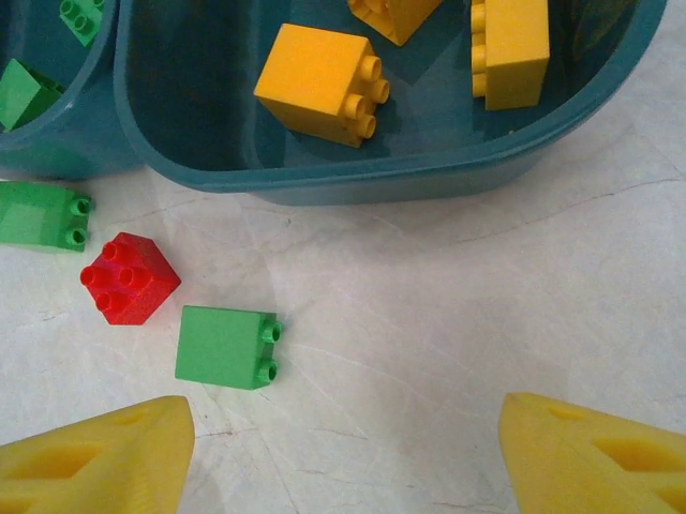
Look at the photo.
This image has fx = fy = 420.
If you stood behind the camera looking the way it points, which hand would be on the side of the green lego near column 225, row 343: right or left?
left
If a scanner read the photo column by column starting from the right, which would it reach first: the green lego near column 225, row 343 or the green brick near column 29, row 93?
the green lego
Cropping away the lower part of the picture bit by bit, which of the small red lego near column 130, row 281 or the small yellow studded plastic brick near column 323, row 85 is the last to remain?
the small yellow studded plastic brick
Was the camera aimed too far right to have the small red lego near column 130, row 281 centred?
yes
